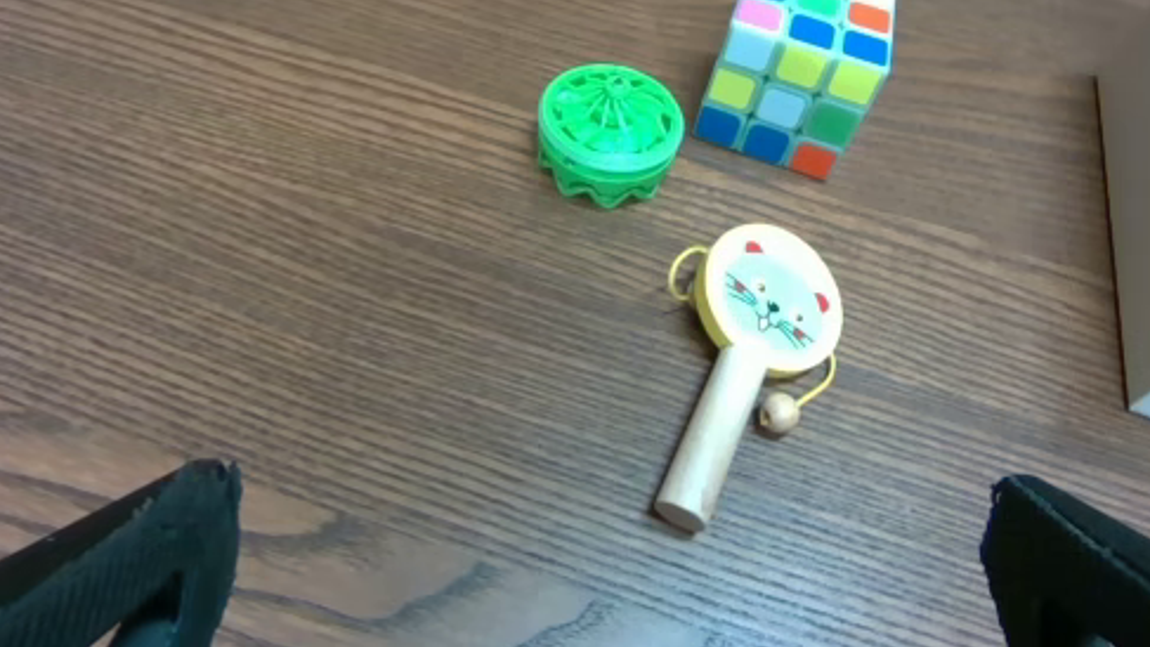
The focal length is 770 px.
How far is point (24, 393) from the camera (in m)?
0.204
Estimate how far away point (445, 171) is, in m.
0.273
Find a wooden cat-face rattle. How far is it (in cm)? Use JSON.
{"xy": [752, 345], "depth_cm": 23.0}
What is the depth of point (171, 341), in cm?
21.9
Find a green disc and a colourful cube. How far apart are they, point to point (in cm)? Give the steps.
Green disc: pixel (612, 131), depth ≈ 26.5 cm
Colourful cube: pixel (801, 57), depth ≈ 26.0 cm
Offset across the image ≈ 6.8 cm
Depth offset = 26.5 - 26.0 = 0.5 cm
Total distance = √(offset across the image² + depth offset²) = √(6.8² + 0.5²) = 6.8 cm
